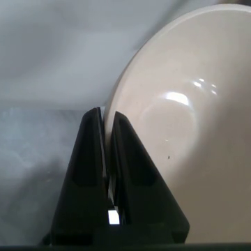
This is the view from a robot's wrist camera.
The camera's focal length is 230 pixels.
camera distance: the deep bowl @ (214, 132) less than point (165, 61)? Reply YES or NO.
NO.
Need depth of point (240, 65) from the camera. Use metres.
Approximately 0.172 metres.
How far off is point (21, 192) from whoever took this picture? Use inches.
Approximately 27.8 inches.
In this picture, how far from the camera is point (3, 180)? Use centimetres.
Approximately 68.6 centimetres.
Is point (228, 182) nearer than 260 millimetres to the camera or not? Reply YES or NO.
YES.
